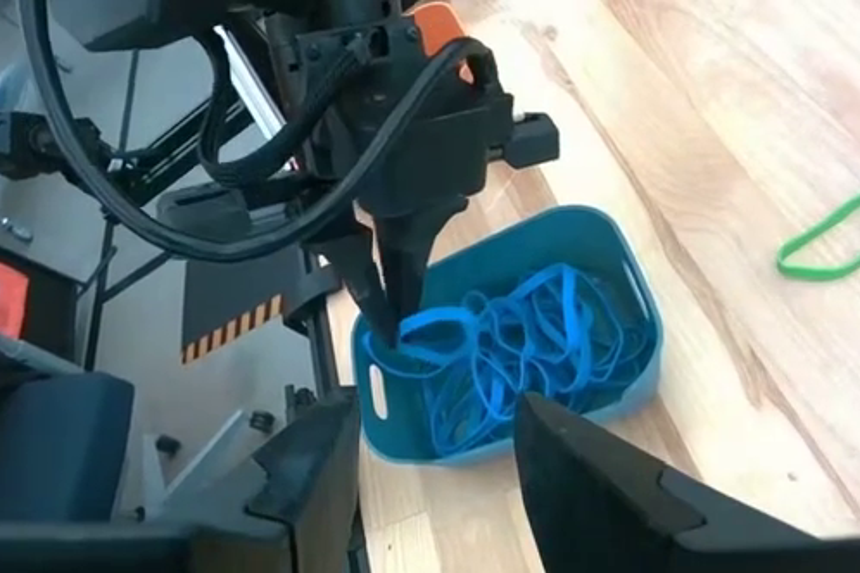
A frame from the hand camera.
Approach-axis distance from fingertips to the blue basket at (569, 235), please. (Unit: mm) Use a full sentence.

The axial distance from the jaws to the blue basket at (569, 235) is 189 mm.

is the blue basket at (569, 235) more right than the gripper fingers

yes

